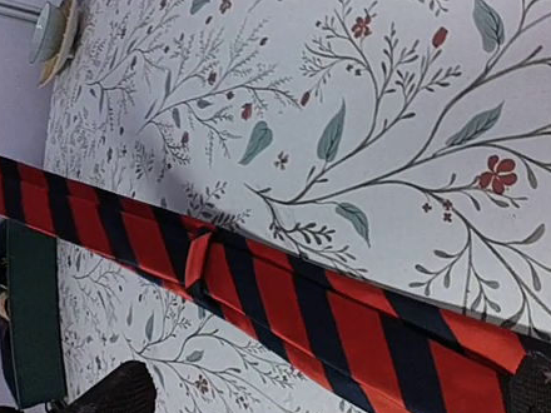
point (x=294, y=381) distance from viewpoint:
23 cm
point (x=355, y=244) distance from viewpoint:
20 cm
point (x=535, y=30) distance from viewpoint:
14 cm
point (x=6, y=353) distance from viewpoint:
71 cm
point (x=405, y=195) distance from viewpoint:
18 cm
